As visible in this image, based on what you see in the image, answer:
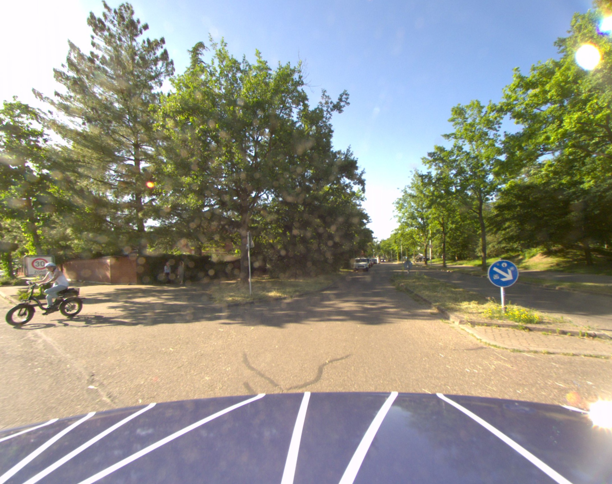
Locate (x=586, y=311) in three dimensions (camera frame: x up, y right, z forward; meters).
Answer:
(-1.93, 7.73, 6.93)

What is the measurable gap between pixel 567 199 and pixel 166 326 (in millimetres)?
26590

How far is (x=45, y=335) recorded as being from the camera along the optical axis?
6.30 m

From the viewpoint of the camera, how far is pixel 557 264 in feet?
74.0

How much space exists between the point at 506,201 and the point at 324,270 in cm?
1782

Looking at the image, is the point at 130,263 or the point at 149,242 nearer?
the point at 149,242

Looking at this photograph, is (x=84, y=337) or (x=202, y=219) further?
(x=202, y=219)

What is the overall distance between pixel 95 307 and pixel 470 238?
52.5 meters

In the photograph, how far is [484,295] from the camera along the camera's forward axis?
32.8ft

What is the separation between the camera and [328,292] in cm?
1262

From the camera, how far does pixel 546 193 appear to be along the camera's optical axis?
20.0m

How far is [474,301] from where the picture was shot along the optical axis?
26.0 feet

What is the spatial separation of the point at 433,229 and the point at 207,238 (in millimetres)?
36936

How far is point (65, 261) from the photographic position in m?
24.9

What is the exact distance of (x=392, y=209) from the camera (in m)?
46.3

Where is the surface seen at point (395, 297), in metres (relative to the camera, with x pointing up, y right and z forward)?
(-2.20, 3.48, 9.92)

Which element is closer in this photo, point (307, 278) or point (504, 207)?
point (307, 278)

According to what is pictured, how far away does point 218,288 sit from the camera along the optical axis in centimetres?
1452

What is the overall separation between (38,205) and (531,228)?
108 ft

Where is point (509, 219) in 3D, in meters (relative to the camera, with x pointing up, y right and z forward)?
(1.81, 17.19, 21.95)

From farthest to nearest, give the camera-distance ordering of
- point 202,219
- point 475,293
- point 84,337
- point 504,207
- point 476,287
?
1. point 504,207
2. point 202,219
3. point 476,287
4. point 475,293
5. point 84,337

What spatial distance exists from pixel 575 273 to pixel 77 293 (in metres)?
26.9

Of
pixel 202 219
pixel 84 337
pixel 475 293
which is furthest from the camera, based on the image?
pixel 202 219
